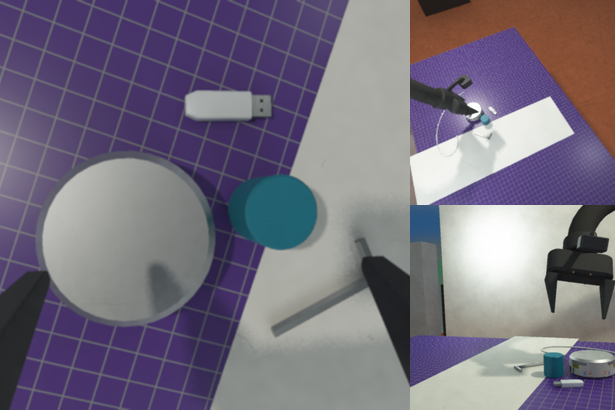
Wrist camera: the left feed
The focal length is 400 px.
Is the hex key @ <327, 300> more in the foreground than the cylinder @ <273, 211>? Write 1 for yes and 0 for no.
0
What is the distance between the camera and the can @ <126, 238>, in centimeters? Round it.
~19cm
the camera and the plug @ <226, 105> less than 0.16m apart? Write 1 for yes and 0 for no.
0
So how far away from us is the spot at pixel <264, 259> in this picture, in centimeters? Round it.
~24cm
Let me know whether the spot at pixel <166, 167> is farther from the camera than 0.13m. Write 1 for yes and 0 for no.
1
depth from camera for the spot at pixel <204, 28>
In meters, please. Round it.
~0.23m
